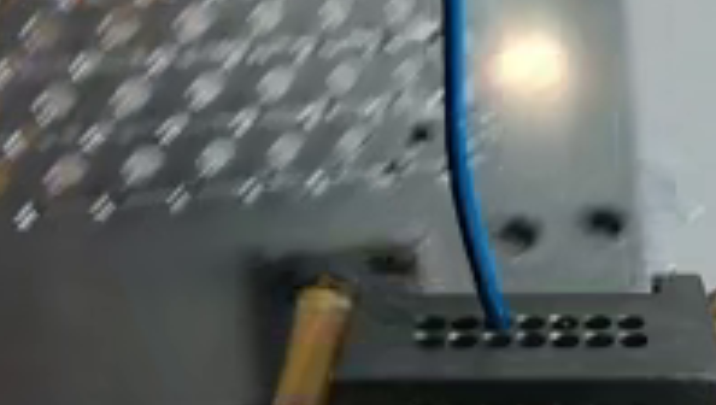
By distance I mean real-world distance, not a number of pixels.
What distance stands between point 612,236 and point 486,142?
0.178 feet

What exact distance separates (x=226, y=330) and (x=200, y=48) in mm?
84

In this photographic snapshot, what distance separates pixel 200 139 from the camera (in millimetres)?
327

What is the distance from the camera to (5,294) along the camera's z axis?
0.326 m

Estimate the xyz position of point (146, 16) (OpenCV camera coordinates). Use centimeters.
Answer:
(-5.9, -5.3, 31.9)

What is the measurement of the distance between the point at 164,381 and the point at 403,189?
9.0cm

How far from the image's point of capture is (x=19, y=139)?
12.58 inches

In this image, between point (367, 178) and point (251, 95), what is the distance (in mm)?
42

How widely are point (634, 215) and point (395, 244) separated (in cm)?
8.0

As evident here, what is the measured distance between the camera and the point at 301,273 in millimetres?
337

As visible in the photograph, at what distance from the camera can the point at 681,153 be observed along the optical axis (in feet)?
1.171

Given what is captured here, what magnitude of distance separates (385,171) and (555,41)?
0.221 feet

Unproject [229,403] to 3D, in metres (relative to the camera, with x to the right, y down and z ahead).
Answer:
(-0.038, 0.060, 0.340)

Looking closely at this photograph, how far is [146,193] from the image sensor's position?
1.073ft

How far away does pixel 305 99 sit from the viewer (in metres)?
0.329

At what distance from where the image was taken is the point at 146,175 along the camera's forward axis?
0.326 metres

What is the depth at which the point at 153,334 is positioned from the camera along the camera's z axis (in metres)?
0.334

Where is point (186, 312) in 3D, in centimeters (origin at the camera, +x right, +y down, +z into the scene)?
(-5.0, 3.2, 33.4)
